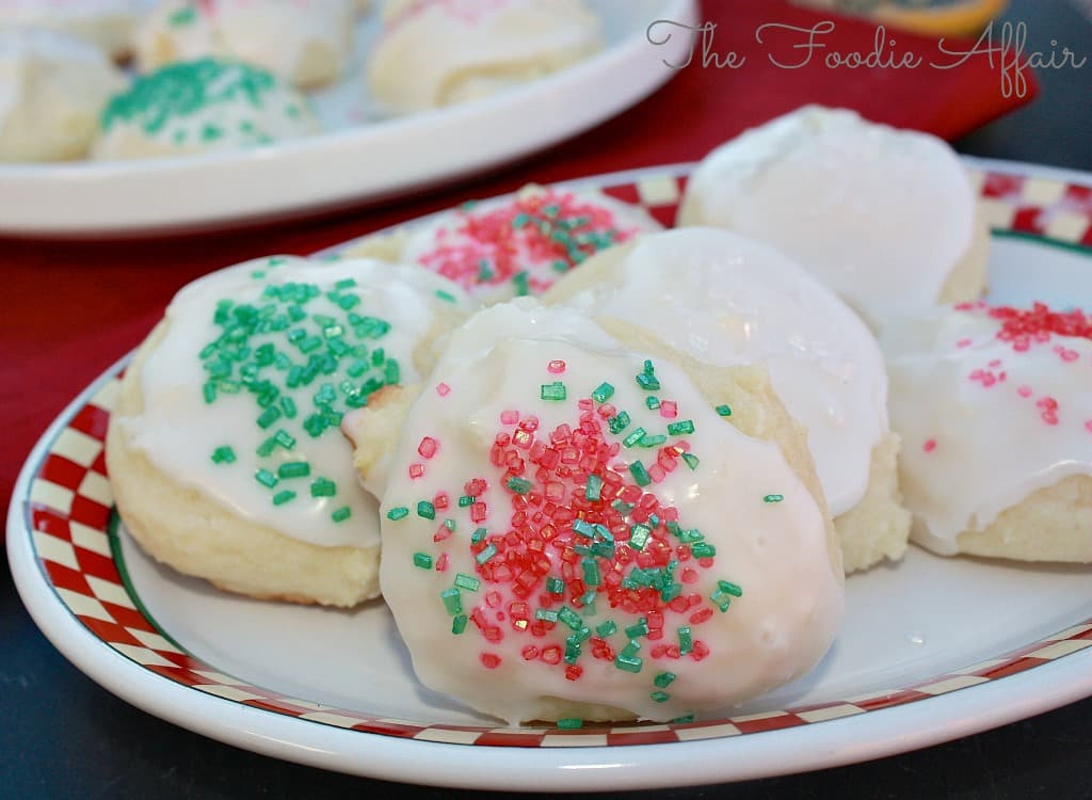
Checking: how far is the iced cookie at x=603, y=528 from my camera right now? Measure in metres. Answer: 0.20 metres.
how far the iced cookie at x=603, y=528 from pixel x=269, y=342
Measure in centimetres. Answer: 7 centimetres.
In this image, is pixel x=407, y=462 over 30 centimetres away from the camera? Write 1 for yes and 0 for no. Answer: 0
